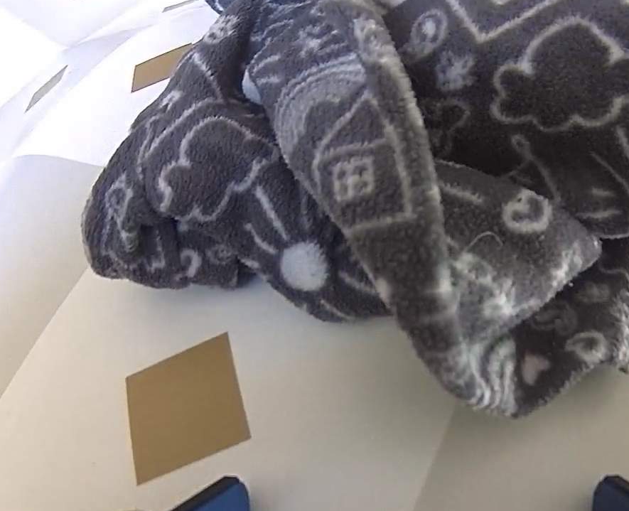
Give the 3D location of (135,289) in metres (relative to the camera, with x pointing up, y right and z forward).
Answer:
(-0.012, -0.077, 0.219)

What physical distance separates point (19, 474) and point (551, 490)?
19.7cm

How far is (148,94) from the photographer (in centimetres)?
33.1

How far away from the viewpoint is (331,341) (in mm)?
183

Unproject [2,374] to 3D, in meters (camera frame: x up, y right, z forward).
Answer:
(-0.045, -0.145, 0.208)

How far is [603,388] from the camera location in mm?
152

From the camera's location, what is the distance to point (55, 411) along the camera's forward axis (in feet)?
0.621

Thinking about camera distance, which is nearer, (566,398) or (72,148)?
(566,398)

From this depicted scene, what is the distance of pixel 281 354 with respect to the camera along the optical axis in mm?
183

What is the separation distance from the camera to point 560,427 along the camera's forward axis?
0.483 ft

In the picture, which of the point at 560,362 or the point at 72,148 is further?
the point at 72,148

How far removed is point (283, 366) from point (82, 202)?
164mm

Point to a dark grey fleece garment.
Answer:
(480, 105)

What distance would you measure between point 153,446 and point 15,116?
13.97 inches

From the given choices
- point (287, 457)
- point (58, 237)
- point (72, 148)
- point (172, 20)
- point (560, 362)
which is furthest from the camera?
point (172, 20)

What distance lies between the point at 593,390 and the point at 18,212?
0.309m

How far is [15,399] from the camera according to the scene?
19.8 centimetres

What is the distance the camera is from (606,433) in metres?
0.142
